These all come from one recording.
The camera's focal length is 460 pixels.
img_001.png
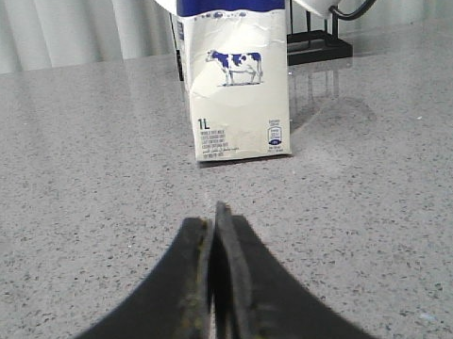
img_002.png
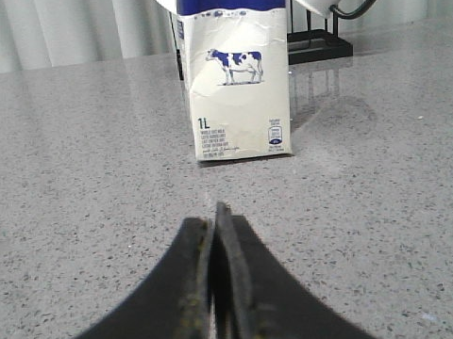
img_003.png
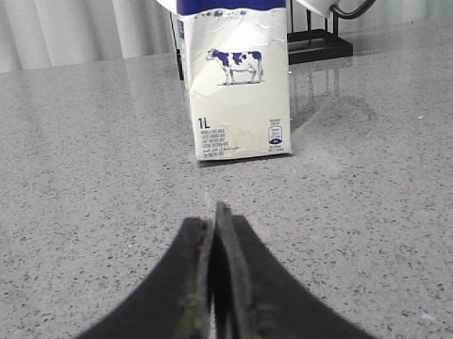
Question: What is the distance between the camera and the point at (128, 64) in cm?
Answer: 70.2 cm

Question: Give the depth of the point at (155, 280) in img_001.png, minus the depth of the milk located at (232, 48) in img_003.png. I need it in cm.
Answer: -23.1 cm

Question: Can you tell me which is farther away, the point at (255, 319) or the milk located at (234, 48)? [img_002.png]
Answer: The milk located at (234, 48)

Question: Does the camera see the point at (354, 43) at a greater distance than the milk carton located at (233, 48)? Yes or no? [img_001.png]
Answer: Yes

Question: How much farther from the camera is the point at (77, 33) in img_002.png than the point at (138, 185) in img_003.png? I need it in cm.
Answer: 38.2 cm

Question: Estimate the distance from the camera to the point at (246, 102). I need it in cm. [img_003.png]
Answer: 33.2 cm

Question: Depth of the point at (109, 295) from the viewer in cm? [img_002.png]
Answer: 23.7 cm

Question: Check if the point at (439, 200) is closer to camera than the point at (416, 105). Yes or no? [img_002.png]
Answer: Yes

